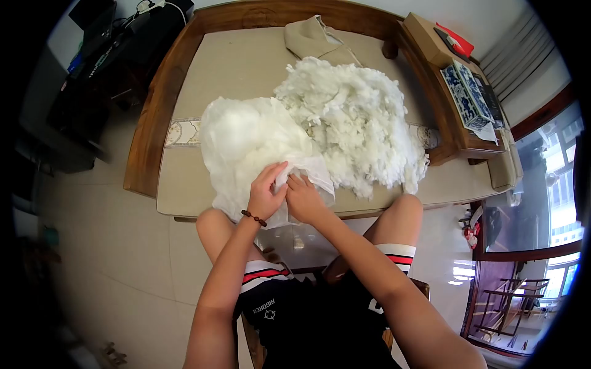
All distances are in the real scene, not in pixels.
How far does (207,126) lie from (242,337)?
0.737m

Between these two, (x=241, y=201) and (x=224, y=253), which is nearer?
(x=224, y=253)

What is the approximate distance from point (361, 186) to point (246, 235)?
350 millimetres

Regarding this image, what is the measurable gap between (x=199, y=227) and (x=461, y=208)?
1.748 meters

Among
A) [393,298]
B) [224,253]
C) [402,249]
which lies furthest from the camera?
[402,249]

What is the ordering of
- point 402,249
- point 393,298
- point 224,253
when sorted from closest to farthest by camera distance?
point 393,298 → point 224,253 → point 402,249

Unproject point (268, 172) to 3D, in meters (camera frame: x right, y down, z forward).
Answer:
(-0.075, -0.019, 0.441)

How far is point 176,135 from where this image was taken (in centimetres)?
55.7

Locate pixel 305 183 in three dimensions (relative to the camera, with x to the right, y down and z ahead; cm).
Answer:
(1.5, 0.9, 52.8)

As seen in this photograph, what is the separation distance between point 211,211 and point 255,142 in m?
0.223

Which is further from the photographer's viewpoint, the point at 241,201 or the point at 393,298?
the point at 241,201

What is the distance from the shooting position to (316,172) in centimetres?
47.0

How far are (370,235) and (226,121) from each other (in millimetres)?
546

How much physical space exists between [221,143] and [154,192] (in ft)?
0.964

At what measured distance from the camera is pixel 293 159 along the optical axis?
466 millimetres

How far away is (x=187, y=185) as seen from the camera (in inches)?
21.76

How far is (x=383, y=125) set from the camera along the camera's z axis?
0.476m

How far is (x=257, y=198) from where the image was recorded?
0.417 metres

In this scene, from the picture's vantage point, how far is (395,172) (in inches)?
19.06

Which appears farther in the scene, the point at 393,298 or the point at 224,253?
the point at 224,253

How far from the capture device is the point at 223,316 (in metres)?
0.278

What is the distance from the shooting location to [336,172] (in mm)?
503

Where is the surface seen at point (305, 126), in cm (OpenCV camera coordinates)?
(1.9, -17.7, 60.6)
